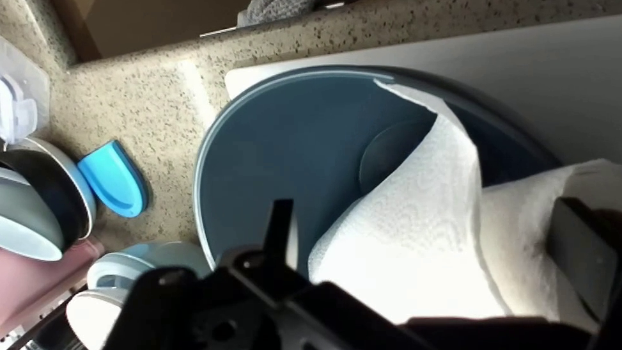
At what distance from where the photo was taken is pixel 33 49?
614 millimetres

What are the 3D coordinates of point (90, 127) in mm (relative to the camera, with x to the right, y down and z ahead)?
(-288, -62, 632)

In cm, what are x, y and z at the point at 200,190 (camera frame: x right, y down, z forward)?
(-8.0, 1.2, 34.6)

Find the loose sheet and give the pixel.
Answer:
[424,215]

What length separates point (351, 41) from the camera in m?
0.372

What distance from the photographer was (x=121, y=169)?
0.628 meters

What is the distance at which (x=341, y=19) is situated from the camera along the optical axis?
1.214 feet

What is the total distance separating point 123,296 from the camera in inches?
19.75

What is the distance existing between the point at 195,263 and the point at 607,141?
0.438 m

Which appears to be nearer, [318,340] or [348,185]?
[318,340]

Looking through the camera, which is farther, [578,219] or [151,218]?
[151,218]

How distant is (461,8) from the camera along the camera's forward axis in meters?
0.316

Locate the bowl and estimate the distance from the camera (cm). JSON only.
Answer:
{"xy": [284, 144], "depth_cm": 34.9}

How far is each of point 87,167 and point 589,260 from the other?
0.668m

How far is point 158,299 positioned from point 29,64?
637mm

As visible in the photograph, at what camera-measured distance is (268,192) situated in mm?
374

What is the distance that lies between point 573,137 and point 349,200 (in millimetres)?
185

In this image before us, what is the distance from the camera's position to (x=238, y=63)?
0.445 metres

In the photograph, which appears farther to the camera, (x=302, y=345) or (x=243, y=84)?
(x=243, y=84)
